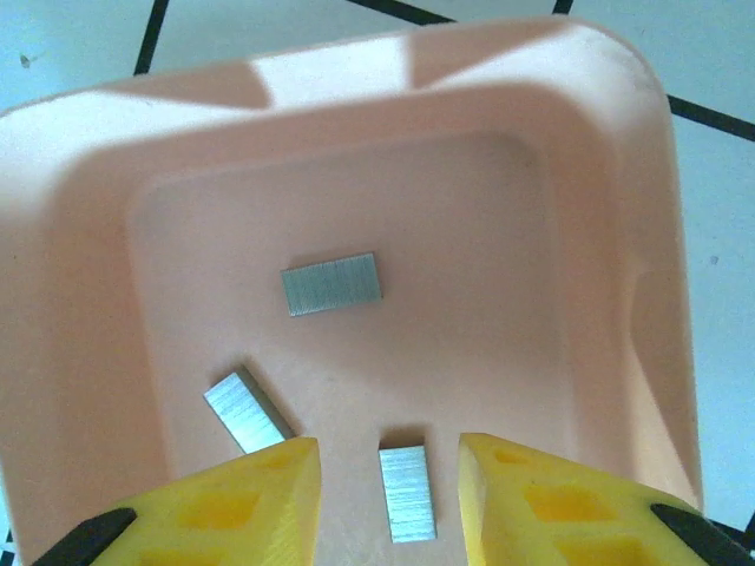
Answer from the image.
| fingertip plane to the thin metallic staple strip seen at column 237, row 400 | 0.032 m |
